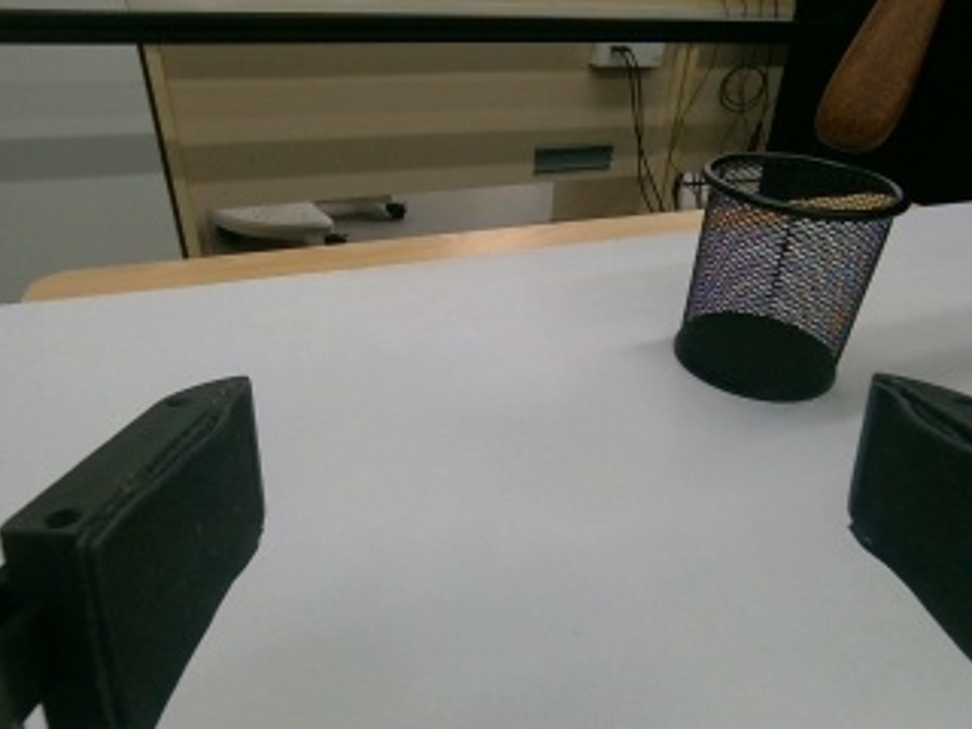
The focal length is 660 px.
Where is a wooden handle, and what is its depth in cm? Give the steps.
Position in the image: (873, 80)
Opposite edges: (844, 55), (913, 86)
Size in pixels = √((913 - 844)² + (86 - 55)²) = 76 px
True size ≈ 2.9 cm
Distance from the camera = focal length × true size / size in pixels = 660 × 2.9 / 76 = 25.2 cm
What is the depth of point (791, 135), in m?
1.417
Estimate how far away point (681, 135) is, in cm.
163.8
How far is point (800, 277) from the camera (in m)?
0.292
